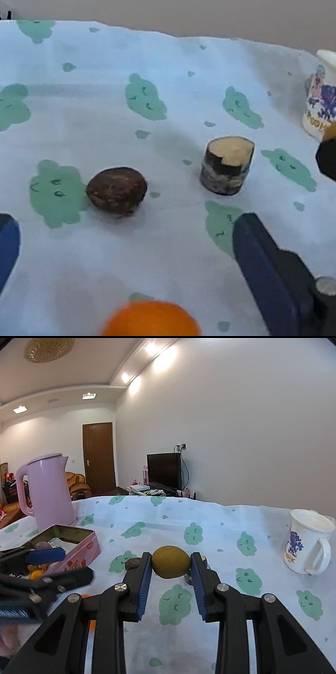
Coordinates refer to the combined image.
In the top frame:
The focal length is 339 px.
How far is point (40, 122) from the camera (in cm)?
30.6
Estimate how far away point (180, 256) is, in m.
0.201
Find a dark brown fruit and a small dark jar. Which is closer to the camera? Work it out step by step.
Dark brown fruit: pixel (117, 191), depth ~ 21.3 cm
Small dark jar: pixel (227, 167), depth ~ 24.3 cm
Comparison: 21.3 < 24.3
Closer to the camera: dark brown fruit
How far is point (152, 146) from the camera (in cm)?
30.2
